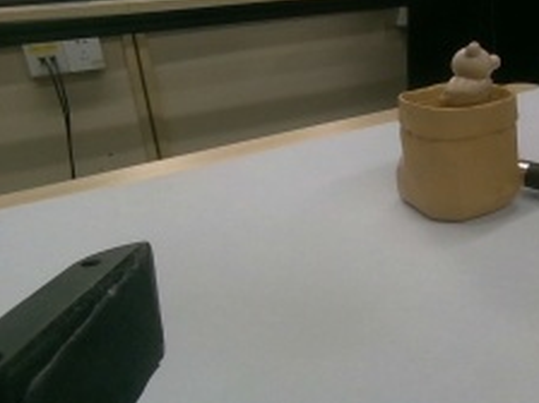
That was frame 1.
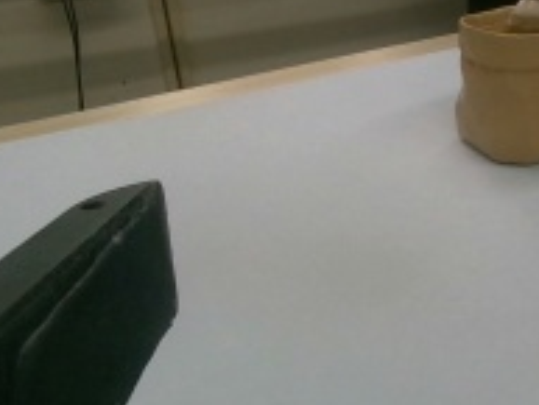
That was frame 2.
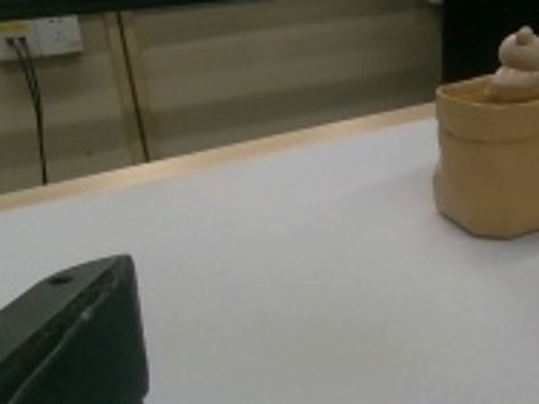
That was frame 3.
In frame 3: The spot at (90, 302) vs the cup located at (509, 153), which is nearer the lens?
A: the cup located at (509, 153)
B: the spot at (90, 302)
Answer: B
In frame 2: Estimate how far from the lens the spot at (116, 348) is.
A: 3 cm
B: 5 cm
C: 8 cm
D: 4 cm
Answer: C
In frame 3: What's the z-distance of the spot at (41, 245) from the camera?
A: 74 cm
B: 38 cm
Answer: B
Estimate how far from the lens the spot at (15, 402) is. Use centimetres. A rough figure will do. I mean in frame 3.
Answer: 7 cm
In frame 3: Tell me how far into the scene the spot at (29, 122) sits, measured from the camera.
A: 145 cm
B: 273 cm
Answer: A
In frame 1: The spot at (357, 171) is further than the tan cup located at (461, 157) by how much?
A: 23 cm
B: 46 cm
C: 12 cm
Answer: C
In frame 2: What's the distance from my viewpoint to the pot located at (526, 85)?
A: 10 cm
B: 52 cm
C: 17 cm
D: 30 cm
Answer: D
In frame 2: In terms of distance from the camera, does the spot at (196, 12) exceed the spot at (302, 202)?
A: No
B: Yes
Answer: B
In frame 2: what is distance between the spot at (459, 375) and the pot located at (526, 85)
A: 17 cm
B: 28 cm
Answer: A
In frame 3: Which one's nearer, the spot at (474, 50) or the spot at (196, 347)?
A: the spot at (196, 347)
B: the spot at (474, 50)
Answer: A
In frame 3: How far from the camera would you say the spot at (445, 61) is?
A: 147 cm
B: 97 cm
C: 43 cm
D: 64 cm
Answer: A
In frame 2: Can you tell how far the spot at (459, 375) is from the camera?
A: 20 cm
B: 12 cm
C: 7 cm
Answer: A
